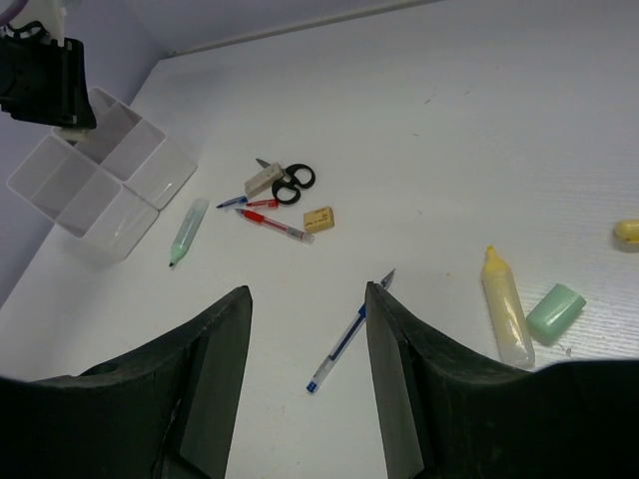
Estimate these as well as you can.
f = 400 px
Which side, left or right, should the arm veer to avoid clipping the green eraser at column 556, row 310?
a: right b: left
b
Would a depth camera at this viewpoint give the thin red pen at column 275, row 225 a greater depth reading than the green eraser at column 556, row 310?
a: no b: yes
b
